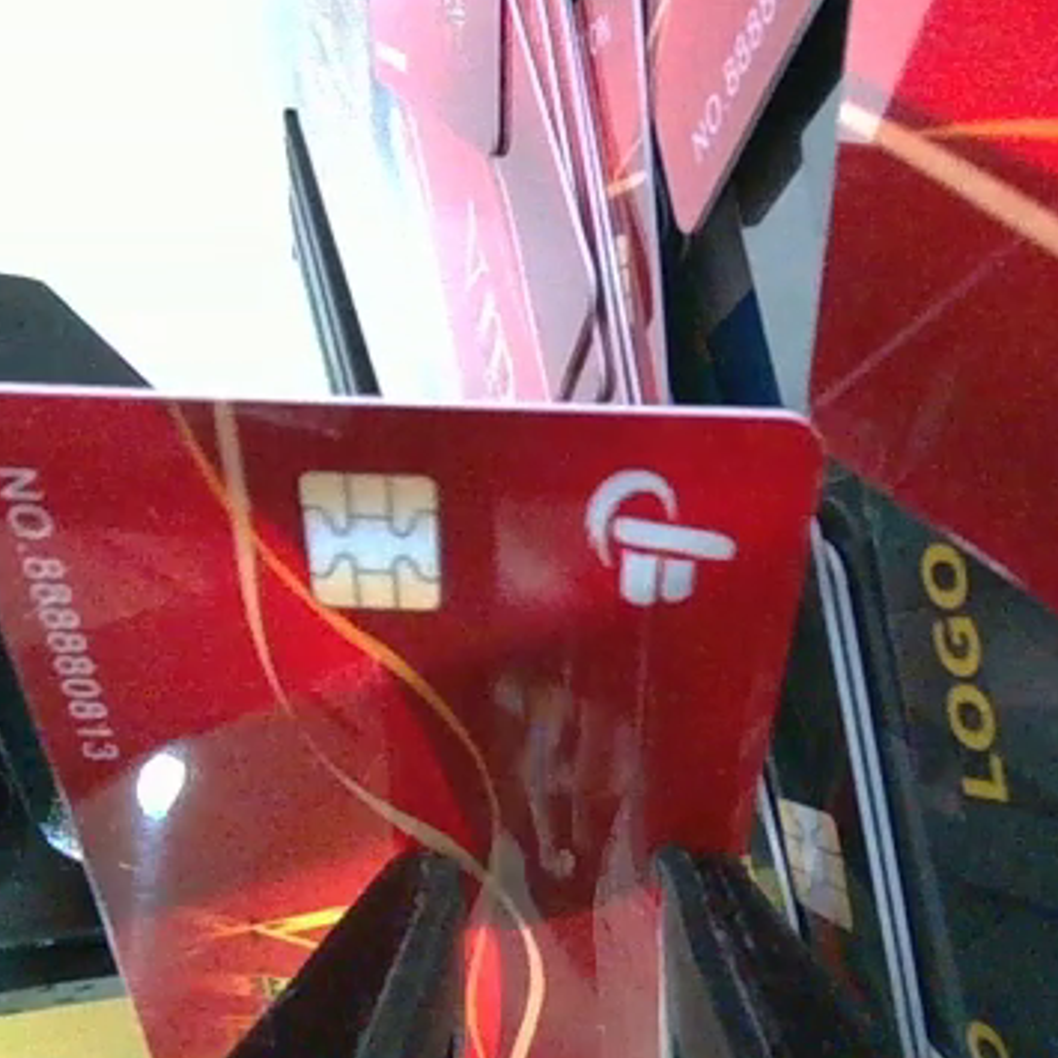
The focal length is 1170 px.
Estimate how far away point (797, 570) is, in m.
0.073
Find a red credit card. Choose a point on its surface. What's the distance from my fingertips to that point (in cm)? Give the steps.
Where the fingertips would meet: pixel (561, 920), depth ≈ 9.5 cm
Red credit card: pixel (320, 636), depth ≈ 7.9 cm
Ahead = object depth − fingertip depth = 7.9 − 9.5 = -1.6 cm
Right of the fingertips ≈ -1.7 cm
Down from the fingertips ≈ -2.5 cm
Total distance = √(ahead² + right² + down²) = √((-1.6)² + (-1.7)² + (-2.5)²) = 3.4 cm
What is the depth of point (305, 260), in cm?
50.0
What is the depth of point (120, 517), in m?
0.075
